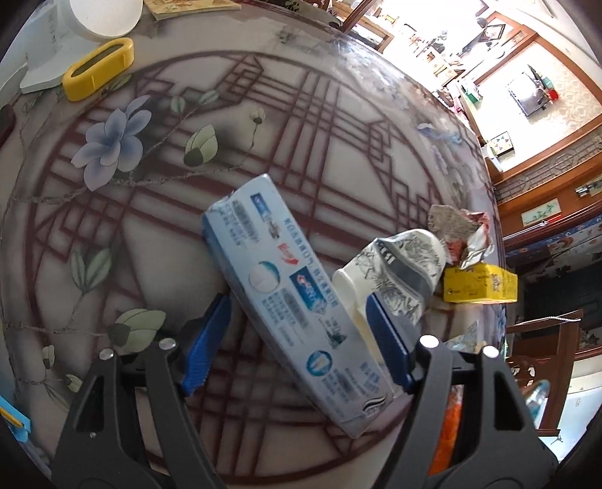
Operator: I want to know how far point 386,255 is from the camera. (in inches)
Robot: 6.5 inches.
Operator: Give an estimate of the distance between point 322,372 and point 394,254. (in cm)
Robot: 10.4 centimeters.
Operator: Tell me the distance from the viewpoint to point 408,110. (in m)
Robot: 0.311 meters.
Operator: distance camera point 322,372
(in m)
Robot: 0.096 meters.
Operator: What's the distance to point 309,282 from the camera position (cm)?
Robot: 10.5 centimeters.
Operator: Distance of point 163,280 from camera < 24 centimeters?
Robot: Yes.
